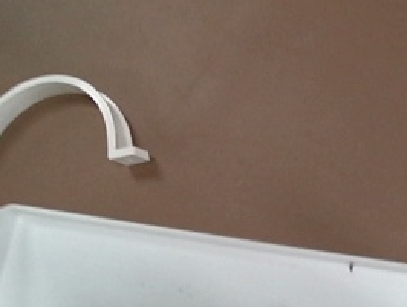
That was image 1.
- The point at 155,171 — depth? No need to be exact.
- about 52 cm
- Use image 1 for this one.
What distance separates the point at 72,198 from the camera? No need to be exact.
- about 54 cm
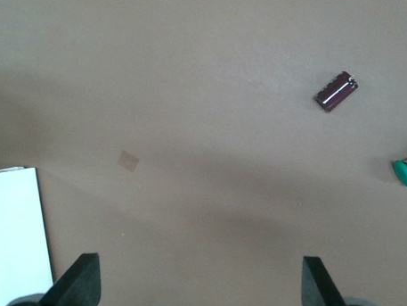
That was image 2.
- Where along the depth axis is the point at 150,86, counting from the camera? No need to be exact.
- about 52 cm
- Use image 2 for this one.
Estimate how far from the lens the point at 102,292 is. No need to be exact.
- about 57 cm
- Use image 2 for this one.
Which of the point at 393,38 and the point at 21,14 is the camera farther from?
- the point at 21,14
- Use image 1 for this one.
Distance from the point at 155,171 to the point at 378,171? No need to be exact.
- about 19 cm
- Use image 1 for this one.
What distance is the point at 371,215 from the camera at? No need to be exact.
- about 43 cm
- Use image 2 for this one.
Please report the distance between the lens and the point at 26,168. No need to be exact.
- about 57 cm
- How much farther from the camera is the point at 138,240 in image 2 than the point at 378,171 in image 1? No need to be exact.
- 11 cm
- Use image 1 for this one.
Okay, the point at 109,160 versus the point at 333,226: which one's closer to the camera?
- the point at 333,226
